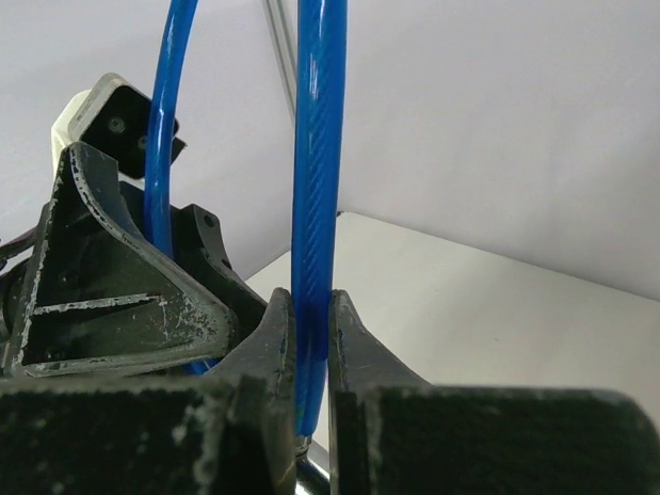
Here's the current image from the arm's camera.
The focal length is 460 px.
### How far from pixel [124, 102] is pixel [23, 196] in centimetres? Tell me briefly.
Around 53.1 cm.

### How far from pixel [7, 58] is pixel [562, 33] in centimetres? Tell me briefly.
Around 71.0 cm.

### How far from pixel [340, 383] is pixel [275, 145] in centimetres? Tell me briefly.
Around 90.8 cm.

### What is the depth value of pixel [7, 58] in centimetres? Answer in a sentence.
The depth is 58.7 cm.

